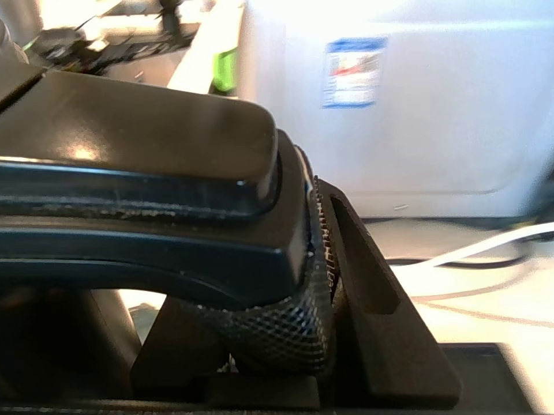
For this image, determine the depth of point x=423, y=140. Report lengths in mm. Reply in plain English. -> Seen from the camera, point x=423, y=140 lies at a depth of 424 mm.
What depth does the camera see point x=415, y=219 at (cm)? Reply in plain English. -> From where the picture was taken, point x=415, y=219 is about 50.3 cm away.
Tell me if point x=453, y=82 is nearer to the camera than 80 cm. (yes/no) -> yes
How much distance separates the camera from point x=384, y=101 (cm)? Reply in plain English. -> The distance from the camera to point x=384, y=101 is 38.7 cm.
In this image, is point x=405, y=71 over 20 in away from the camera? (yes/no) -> no
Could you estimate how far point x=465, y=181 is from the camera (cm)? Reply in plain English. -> The camera is separated from point x=465, y=181 by 47.2 cm.
